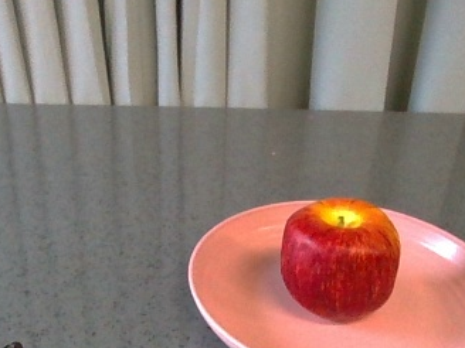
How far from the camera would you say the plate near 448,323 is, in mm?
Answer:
335 millimetres
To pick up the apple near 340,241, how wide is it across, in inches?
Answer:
2.6 inches
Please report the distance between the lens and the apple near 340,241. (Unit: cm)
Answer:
30.6 centimetres
